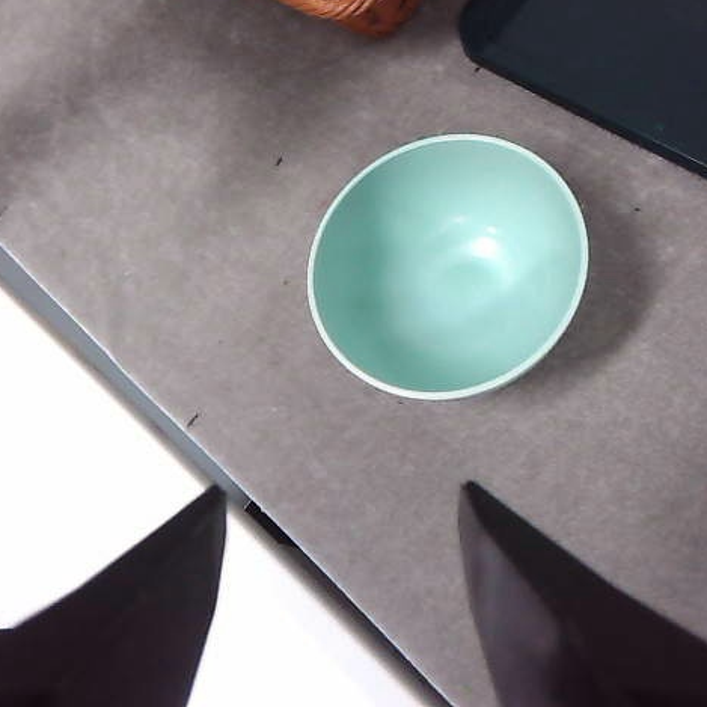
L/R of the teal bowl at x=449, y=254 w.r.t. gripper: Right.
the basket at x=373, y=9 in-plane end effector correction: Right 2 centimeters, then up 11 centimeters.
jaw tips to the teal bowl at x=449, y=254 forward along the gripper's pointing direction: 23 centimeters.
